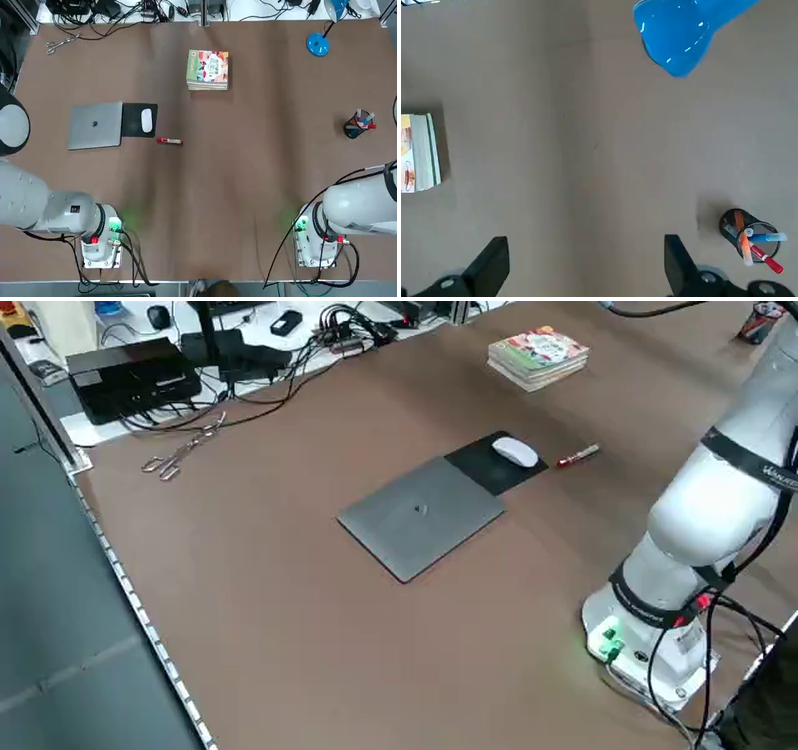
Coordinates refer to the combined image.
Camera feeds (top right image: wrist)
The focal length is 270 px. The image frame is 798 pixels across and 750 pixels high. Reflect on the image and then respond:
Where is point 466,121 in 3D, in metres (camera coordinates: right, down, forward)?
(-0.314, -0.062, 0.627)

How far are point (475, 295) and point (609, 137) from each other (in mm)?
526

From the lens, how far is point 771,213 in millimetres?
625

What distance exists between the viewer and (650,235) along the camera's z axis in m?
0.639

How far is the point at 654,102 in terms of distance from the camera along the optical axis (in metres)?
0.608

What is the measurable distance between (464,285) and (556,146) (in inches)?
21.02

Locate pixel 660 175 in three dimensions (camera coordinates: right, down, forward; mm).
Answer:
(144, 62, 624)

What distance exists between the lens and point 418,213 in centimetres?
65.4

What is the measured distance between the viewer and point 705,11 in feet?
0.923

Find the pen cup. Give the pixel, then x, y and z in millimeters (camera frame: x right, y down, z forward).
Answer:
[750, 235], at (302, 175, 526)

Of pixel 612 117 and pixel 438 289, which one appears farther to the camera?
pixel 612 117

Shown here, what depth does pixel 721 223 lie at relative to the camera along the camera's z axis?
2.047 feet

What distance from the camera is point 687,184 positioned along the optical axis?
62.5cm

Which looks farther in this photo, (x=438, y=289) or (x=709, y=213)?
(x=709, y=213)

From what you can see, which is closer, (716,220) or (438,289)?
(438,289)

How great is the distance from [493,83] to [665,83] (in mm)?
396

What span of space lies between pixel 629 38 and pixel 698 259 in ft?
1.803

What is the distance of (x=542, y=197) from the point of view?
63.9cm
